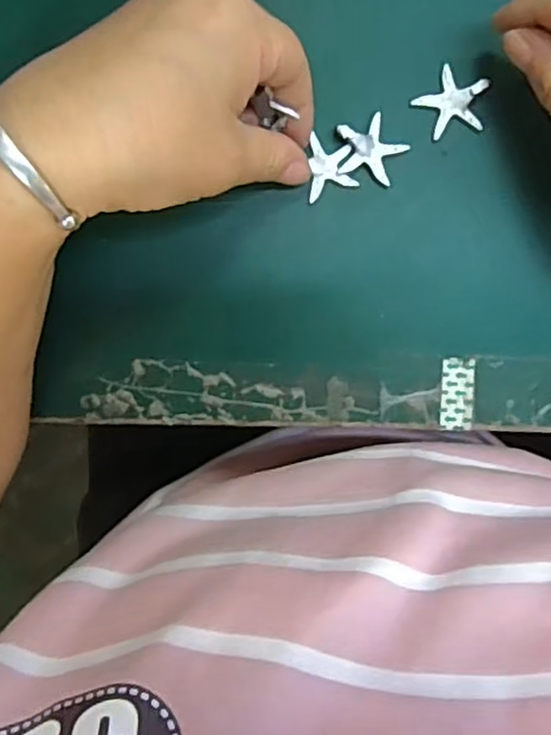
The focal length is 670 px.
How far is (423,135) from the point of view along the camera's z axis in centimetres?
26.6

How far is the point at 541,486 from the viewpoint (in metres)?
0.264

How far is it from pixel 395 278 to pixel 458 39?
10.1 cm

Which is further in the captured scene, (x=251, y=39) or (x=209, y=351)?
(x=209, y=351)

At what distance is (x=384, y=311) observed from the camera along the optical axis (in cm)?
27.6

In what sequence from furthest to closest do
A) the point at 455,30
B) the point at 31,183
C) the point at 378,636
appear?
1. the point at 455,30
2. the point at 378,636
3. the point at 31,183

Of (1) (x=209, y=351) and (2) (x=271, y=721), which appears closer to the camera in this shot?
(2) (x=271, y=721)

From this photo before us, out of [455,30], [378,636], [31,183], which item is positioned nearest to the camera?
[31,183]

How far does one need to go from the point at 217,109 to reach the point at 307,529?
14.3 cm

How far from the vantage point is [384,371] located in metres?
0.278

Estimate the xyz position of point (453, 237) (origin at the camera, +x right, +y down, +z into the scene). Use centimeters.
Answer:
(7.2, -5.3, 27.4)

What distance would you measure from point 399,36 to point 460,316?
0.383 ft

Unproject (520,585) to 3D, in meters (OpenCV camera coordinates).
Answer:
(0.074, 0.064, 0.226)

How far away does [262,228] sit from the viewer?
26.8 centimetres

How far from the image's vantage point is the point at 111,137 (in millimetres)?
179

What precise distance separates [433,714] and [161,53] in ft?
0.649

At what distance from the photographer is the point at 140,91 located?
17.9 cm

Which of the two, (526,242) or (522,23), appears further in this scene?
(526,242)

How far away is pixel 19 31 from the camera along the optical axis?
260 mm

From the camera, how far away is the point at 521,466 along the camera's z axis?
0.905 ft

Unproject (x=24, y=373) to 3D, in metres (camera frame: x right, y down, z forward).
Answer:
(-0.089, 0.002, 0.236)

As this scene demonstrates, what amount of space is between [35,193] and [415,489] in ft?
0.546

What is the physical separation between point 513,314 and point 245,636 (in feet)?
0.530
